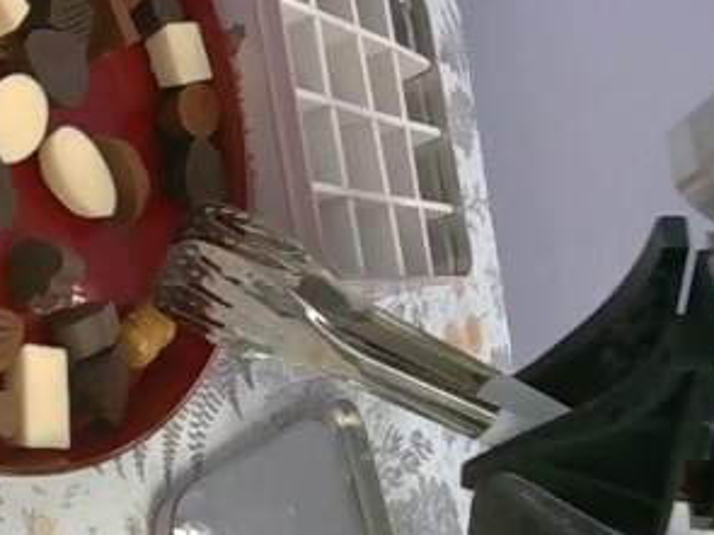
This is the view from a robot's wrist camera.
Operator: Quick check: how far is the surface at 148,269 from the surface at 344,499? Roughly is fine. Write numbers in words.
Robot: Seven inches.
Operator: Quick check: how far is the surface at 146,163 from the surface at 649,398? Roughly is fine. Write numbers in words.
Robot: Nine inches.
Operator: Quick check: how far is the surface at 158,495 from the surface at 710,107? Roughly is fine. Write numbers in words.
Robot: Ten inches.
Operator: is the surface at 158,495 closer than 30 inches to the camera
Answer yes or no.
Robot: Yes.
